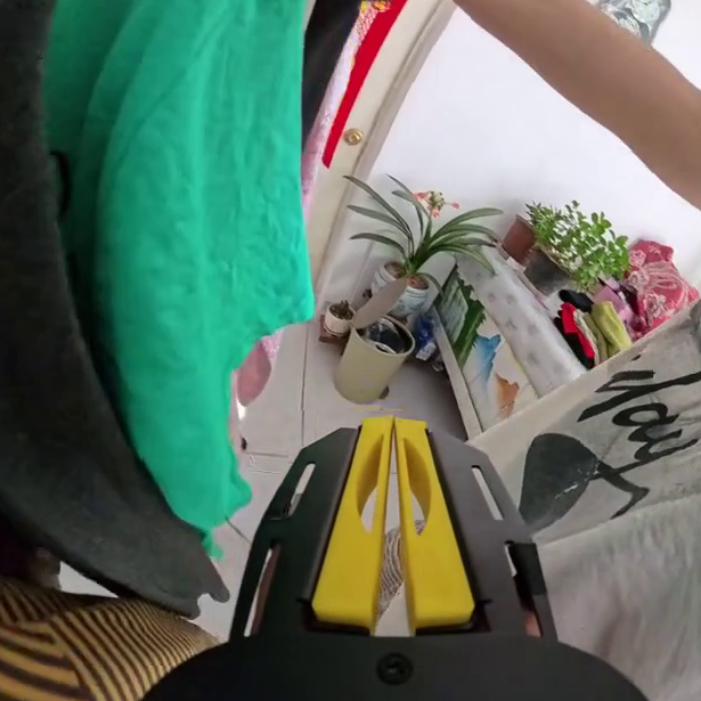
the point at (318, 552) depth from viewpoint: 6.5 cm
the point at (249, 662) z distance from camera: 3.7 cm
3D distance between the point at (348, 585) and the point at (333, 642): 1.6 cm
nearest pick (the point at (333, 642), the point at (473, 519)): the point at (333, 642)
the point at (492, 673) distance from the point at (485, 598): 1.9 cm
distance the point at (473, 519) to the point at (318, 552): 4.0 cm
